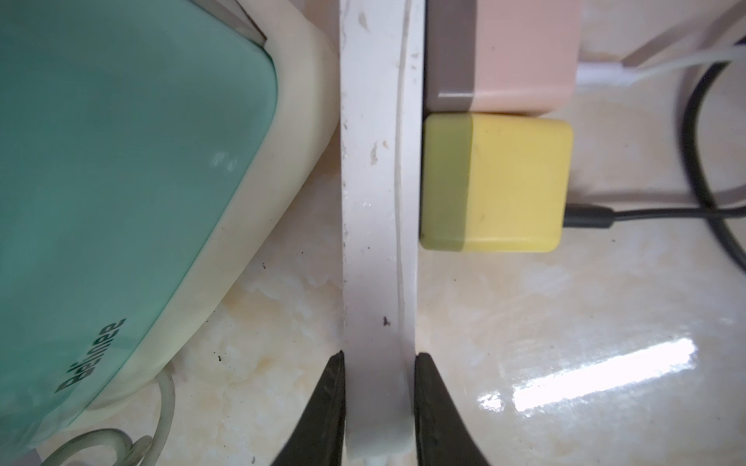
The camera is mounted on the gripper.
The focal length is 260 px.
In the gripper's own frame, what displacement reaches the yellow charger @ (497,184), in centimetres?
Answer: right by 3.7 centimetres, then up by 6.2 centimetres, then forward by 1.4 centimetres
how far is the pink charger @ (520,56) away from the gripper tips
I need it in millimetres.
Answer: 105 millimetres
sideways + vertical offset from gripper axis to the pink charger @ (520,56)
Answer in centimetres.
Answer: right by 4.1 centimetres, then up by 9.4 centimetres
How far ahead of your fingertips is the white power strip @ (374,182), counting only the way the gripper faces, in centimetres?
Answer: 0.8 centimetres
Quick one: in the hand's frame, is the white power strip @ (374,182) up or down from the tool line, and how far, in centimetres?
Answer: up by 6.4 centimetres
